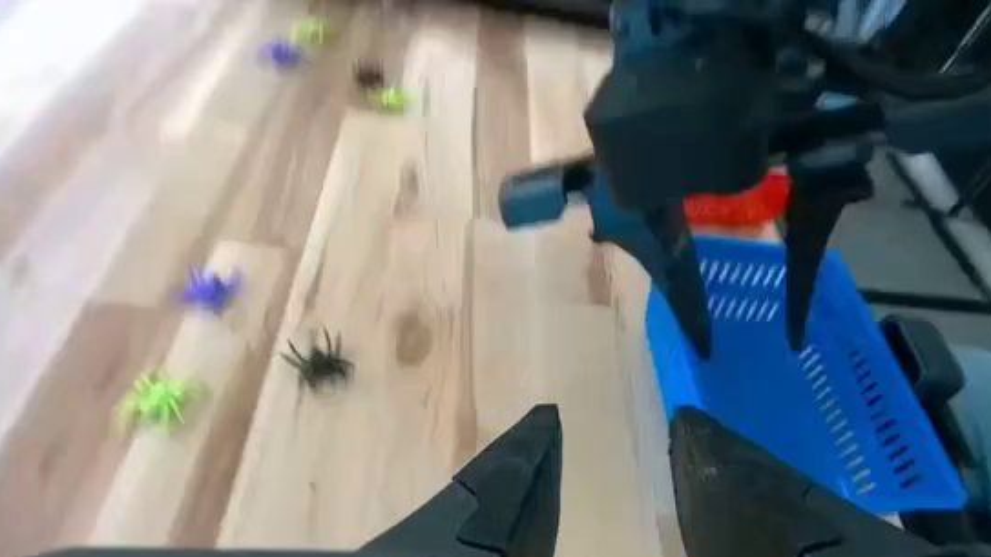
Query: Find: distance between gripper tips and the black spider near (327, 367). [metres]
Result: Around 0.218 metres to the black spider near (327, 367).
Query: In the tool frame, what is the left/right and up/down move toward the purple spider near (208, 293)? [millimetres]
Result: Move 193 millimetres left and 27 millimetres down.
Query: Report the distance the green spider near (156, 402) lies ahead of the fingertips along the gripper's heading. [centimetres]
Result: Looks like 13.4 centimetres.
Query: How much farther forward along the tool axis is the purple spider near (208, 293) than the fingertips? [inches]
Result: Close to 7.5 inches.
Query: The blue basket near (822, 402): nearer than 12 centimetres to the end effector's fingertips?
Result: nope
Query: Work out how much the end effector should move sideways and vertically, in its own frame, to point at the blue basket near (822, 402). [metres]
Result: To center the blue basket near (822, 402) on the tool axis, the gripper moves 0.130 metres right and 0.092 metres down.
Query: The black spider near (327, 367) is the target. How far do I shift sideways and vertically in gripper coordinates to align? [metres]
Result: It's 0.128 metres left and 0.058 metres down.
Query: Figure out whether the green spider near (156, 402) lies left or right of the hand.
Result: Left!
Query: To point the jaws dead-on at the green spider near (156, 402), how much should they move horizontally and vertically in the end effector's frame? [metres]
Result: The gripper should go 0.191 metres left and 0.060 metres down.
